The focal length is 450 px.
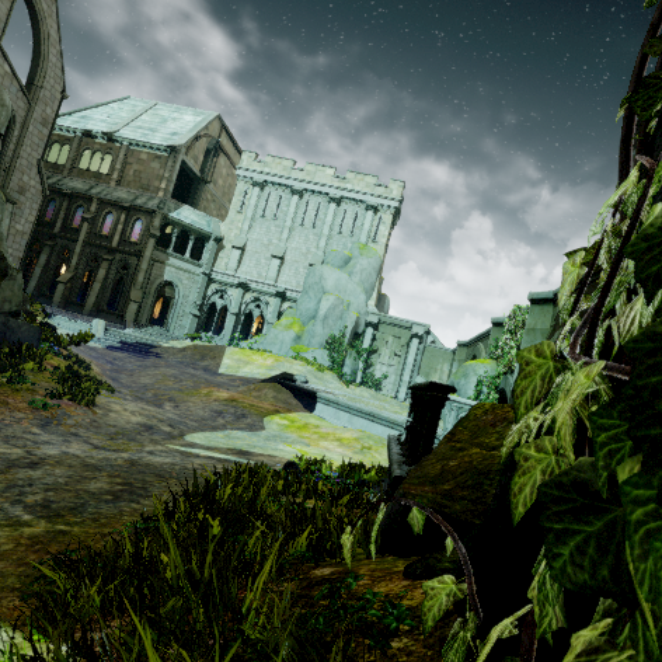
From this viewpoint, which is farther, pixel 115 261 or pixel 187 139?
pixel 187 139

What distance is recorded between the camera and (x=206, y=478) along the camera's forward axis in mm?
5009

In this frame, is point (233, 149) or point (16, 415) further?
point (233, 149)

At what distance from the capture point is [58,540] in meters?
3.29

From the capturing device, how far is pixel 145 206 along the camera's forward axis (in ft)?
112

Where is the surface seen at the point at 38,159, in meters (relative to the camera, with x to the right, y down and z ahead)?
(-18.87, -11.08, 28.84)

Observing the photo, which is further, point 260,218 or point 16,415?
point 260,218

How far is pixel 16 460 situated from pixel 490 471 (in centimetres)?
565

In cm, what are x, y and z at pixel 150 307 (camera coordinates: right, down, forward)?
(-1385, -179, 3425)

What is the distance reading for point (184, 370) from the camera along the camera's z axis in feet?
71.7

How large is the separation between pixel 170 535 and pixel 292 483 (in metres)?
4.69

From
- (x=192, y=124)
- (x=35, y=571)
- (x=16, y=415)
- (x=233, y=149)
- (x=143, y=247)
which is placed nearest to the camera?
(x=35, y=571)

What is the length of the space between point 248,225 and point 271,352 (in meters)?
11.7

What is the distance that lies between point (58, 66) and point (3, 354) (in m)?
27.2

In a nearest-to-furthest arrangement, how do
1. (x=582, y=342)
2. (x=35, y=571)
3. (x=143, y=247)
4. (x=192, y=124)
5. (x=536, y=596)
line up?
1. (x=536, y=596)
2. (x=582, y=342)
3. (x=35, y=571)
4. (x=143, y=247)
5. (x=192, y=124)

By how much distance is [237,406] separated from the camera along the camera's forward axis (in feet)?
48.1

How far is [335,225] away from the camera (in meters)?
36.5

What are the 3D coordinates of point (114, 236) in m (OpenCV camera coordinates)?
(-16.56, -7.23, 34.13)

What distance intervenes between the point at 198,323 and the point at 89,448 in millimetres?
30159

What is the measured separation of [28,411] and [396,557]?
27.6ft

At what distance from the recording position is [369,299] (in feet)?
115

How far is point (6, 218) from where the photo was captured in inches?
1053

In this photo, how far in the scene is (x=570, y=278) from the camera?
5.79 feet
